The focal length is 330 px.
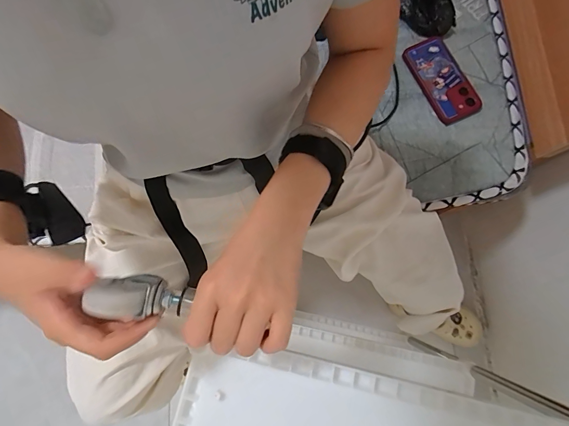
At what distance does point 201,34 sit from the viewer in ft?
0.619

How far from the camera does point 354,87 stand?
31.0 cm

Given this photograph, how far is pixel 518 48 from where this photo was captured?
0.574 m

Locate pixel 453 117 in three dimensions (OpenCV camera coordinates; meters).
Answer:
(0.301, -0.171, 0.593)

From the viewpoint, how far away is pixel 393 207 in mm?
492

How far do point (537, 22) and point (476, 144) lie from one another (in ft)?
0.673

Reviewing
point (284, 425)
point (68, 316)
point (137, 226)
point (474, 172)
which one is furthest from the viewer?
point (474, 172)

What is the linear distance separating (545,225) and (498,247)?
0.533ft

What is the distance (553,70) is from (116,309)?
66.1 centimetres

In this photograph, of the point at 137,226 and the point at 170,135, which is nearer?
the point at 170,135

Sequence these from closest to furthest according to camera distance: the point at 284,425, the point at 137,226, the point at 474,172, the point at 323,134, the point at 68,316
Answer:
the point at 68,316, the point at 323,134, the point at 284,425, the point at 137,226, the point at 474,172

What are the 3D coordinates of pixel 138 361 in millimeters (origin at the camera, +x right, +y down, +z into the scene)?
(-215, 219, 490)

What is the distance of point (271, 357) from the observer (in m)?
0.332

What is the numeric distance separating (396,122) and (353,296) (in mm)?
584

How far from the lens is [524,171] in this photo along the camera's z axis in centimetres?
56.2

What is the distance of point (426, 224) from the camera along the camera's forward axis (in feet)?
1.709

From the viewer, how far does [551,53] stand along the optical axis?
20.09 inches

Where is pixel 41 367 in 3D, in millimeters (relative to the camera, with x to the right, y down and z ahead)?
(-677, 431, 929)

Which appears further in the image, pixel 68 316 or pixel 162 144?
pixel 162 144

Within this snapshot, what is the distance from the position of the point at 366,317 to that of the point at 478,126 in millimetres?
615

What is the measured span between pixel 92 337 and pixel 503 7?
78.4 cm

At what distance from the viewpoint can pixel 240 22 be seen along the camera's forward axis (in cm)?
18.9
